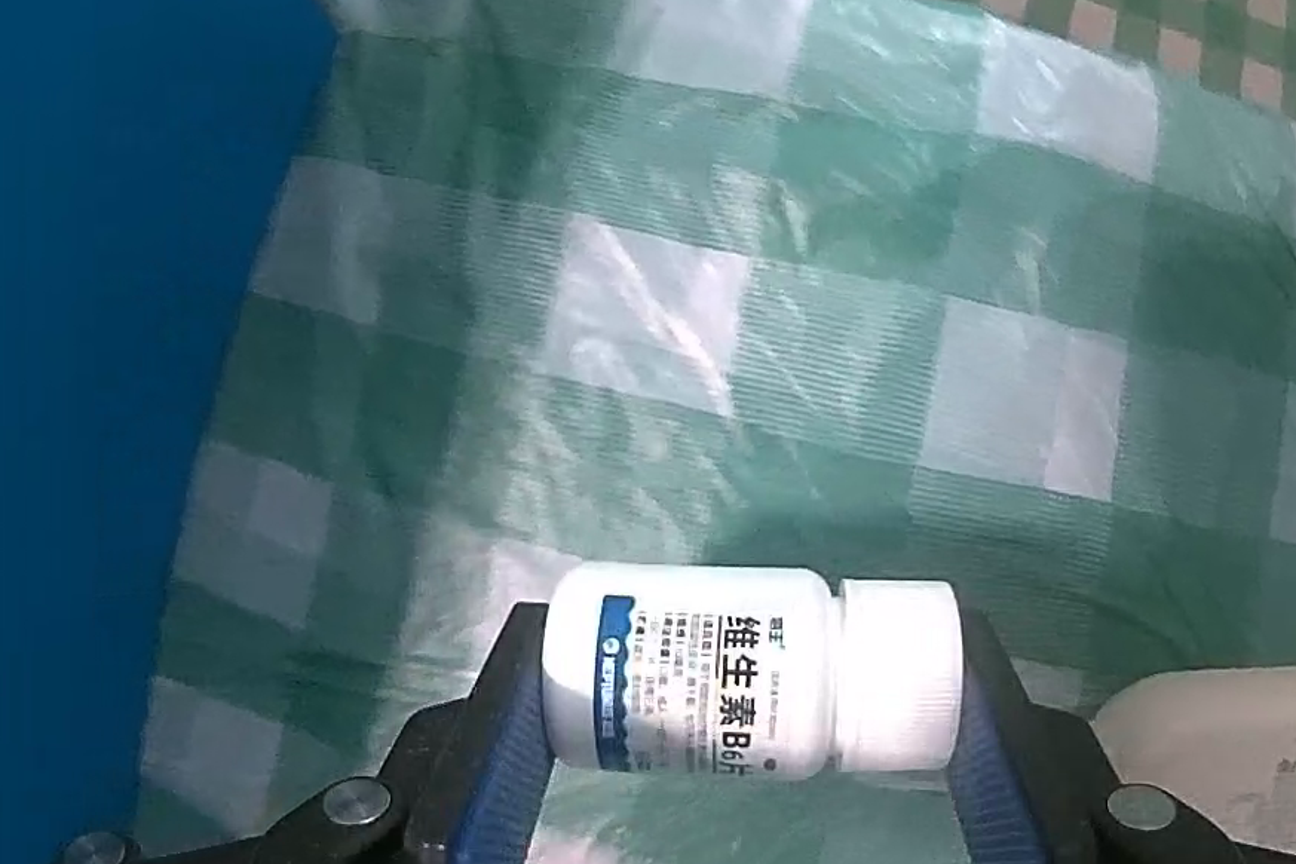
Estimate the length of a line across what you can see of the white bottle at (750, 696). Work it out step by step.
Actual size ≈ 2.6 cm
Edge pixels: (747, 774), (757, 568)
Size in the image = √((757 - 747)² + (774 - 568)²) = 206 px
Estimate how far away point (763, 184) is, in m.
0.16
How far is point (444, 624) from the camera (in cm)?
15.4
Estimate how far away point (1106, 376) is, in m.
0.15
